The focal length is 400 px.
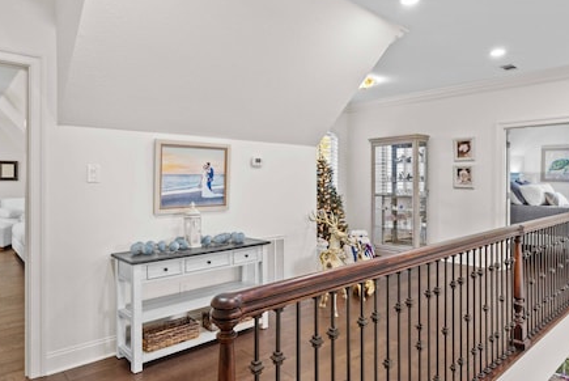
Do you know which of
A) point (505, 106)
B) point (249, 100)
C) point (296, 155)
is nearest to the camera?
point (249, 100)

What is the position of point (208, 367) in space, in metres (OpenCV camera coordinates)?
(-0.51, 1.19, 2.72)

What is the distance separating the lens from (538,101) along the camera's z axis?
4.73m

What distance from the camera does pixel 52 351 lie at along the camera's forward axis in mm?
2579

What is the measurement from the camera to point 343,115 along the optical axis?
676 centimetres

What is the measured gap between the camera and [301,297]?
1.36 m

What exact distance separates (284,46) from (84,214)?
6.21ft

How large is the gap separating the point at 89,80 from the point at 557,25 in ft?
12.1

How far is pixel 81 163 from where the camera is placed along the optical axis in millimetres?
2698

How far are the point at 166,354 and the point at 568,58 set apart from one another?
15.5 ft

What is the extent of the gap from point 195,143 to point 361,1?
5.53 feet

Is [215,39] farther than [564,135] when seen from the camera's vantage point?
No

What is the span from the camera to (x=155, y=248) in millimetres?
2884

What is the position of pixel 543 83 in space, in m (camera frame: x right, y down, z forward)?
(2.99, -1.25, 4.68)

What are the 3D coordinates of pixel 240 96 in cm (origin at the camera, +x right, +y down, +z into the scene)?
(-37, -78, 325)

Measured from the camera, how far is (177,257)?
284 cm

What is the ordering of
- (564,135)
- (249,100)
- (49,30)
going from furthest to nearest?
(564,135) > (249,100) > (49,30)

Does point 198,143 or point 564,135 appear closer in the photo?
point 198,143

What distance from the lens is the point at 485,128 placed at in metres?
5.17

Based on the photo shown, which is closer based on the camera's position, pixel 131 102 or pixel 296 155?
pixel 131 102

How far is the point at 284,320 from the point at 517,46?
11.1 ft

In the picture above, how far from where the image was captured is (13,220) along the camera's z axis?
7.22m

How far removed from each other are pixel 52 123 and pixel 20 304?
2398mm
